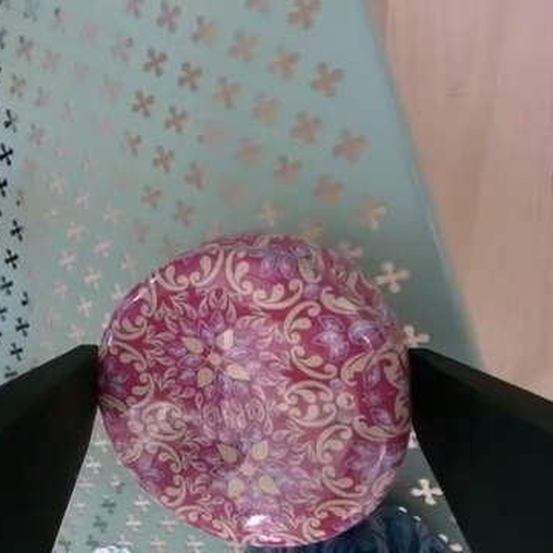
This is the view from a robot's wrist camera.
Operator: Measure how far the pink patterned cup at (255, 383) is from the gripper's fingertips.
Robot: Something like 12 millimeters.
